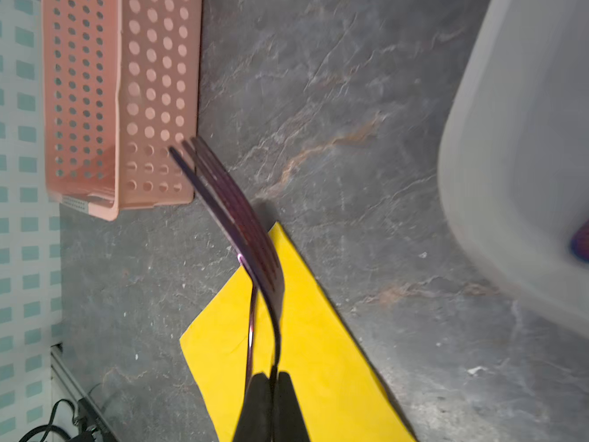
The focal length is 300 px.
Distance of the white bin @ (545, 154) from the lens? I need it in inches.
5.8 inches.
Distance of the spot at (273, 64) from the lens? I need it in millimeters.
241 millimeters.
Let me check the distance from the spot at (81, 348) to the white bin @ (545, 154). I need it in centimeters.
70.6 centimeters.
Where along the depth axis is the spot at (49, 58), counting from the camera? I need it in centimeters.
34.1 centimeters.
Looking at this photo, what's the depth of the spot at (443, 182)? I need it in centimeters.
17.5 centimeters.
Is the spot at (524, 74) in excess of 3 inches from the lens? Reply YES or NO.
YES.
